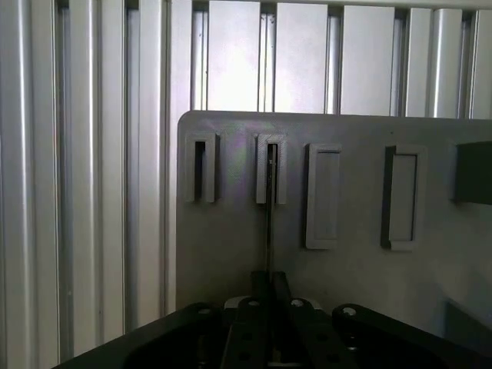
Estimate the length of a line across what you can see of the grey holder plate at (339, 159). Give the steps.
True size ≈ 11.3 cm
Edges: (332, 308), (338, 116)
Apparent size = √((338 - 332)² + (308 - 116)²) = 192 px
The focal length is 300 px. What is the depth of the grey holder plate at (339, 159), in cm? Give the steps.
Distance = focal length · true size / apparent size = 300 · 11.3 / 192 = 17.7 cm
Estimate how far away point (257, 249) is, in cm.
17.6
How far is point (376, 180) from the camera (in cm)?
17.4
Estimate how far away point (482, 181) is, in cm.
15.5
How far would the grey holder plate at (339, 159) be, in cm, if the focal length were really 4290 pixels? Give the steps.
Distance = focal length · true size / apparent size = 4290 · 11.3 / 192 = 252.5 cm
